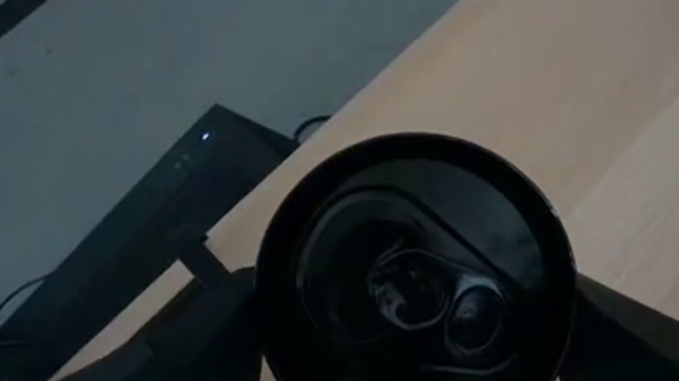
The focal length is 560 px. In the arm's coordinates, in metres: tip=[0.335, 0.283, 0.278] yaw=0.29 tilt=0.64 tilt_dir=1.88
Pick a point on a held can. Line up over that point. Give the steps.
Held can: at (416, 295)
Spot straight below the gripper: (421, 302)
Gap right in the picture ≈ -0.002 m
Gap up in the picture ≈ 0.000 m
Picture right, in the arm's axes = (cos(yaw), sin(yaw)) = (cos(0.29), sin(0.29)) = (0.958, 0.286)
Picture up, in the arm's axes = (-sin(yaw), cos(yaw)) = (-0.286, 0.958)
Move = gap right × picture right + gap up × picture up = -0.002 × (0.958, 0.286) + 0.000 × (-0.286, 0.958) = (-0.002, -0.001) m
Goal = tip + move = (0.335, 0.283) + (-0.002, -0.001) = (0.333, 0.282) m
Length of the move = √((-0.002)² + (-0.001)²) = 0.002 m
Lined up before moving (within 0.02 m)? 0.002 < 0.02, so yes
